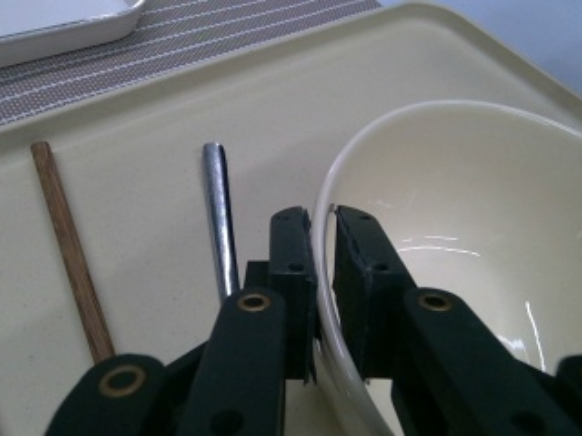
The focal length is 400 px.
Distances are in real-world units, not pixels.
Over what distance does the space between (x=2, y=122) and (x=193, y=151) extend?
0.081 m

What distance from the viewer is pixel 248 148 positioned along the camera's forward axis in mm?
182

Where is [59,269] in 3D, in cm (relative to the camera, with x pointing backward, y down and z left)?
(-13.3, 1.8, 8.0)

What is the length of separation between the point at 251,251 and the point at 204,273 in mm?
20

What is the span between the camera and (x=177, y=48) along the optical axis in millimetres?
214

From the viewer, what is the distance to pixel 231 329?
0.206ft

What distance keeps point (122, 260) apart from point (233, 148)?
0.071 metres

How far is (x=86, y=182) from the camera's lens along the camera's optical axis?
0.503 ft

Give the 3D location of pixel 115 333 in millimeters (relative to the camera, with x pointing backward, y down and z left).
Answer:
(-126, 38, 57)

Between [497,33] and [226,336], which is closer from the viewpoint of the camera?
[226,336]

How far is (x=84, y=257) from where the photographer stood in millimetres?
137

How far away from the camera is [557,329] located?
131 mm

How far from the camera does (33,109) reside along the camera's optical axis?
17.0 cm

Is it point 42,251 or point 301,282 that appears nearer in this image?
point 301,282

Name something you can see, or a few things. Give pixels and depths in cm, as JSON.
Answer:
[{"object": "metal utensil handle", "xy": [217, 213], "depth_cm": 15.9}, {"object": "cream bowl", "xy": [493, 237], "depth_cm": 14.7}, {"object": "beige tray", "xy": [166, 117], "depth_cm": 18.1}]

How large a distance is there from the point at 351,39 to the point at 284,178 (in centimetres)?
12.6

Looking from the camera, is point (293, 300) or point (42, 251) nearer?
point (293, 300)

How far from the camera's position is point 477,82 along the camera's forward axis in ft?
0.836
